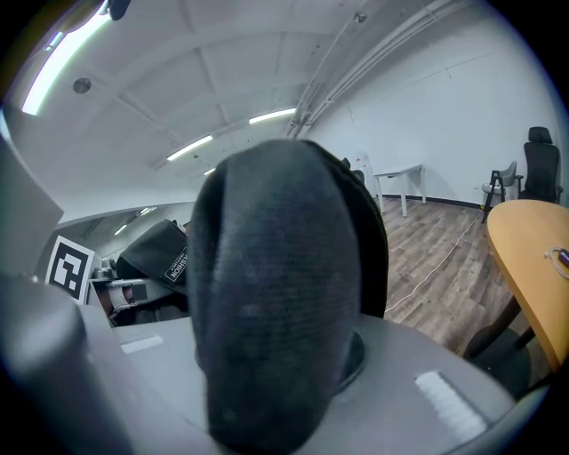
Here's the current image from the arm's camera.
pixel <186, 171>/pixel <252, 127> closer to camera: pixel <252, 127>
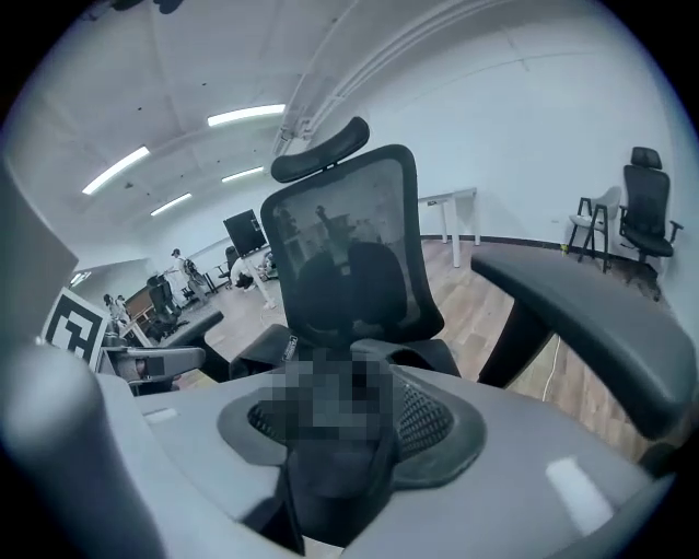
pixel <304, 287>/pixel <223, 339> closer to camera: pixel <304, 287>
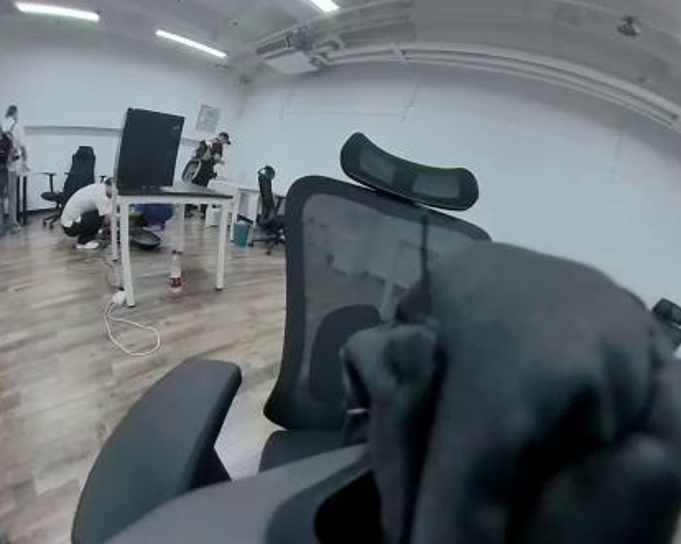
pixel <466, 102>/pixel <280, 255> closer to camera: pixel <466, 102>
